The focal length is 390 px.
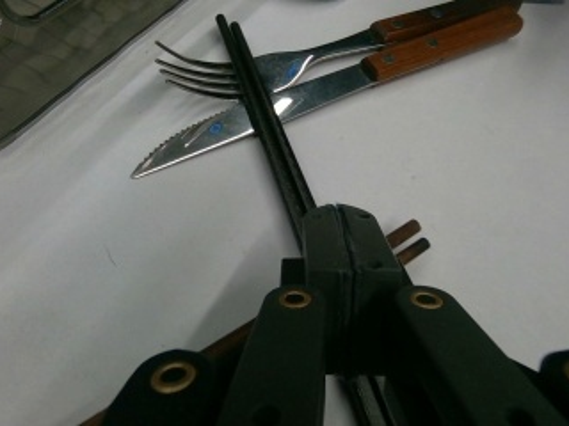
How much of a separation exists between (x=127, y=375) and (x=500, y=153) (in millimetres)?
163

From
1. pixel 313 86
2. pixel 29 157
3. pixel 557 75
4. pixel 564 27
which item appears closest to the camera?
pixel 29 157

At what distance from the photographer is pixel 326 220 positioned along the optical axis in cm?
9.1

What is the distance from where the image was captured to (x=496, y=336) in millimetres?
123

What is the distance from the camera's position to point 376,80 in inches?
6.54

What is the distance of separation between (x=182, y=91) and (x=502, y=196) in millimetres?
137

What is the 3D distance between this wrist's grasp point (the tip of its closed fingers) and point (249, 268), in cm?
3.2

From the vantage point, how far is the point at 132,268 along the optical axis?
0.124m

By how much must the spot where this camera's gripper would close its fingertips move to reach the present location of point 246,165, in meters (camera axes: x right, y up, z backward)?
(-0.029, 0.025, -0.033)

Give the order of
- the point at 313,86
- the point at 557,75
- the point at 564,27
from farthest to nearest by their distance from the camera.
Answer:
the point at 564,27
the point at 557,75
the point at 313,86

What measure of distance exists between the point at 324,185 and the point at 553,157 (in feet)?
0.347

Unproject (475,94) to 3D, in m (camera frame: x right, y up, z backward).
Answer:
(0.090, 0.056, -0.177)

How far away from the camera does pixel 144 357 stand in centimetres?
11.2

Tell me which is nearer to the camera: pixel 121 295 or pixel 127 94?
pixel 121 295

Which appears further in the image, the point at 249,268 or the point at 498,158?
the point at 498,158

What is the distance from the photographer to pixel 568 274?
0.136 m

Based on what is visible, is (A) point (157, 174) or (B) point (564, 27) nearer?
(A) point (157, 174)

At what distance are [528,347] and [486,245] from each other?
1.44 inches

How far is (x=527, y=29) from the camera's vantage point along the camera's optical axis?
0.682 feet

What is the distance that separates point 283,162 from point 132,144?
57 millimetres

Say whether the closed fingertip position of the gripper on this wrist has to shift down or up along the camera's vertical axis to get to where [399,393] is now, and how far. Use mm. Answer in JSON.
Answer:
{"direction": "down", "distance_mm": 24}

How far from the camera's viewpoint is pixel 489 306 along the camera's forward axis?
12.8 cm

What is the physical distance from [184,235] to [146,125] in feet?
0.165

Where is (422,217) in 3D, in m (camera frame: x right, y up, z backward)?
(0.052, -0.002, -0.142)

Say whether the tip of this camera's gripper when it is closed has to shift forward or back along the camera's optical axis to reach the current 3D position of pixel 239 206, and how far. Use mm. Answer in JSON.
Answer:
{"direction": "forward", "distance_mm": 25}

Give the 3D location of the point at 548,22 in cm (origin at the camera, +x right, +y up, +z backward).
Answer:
(15.2, 11.0, -21.3)

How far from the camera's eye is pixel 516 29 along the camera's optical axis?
0.627 feet
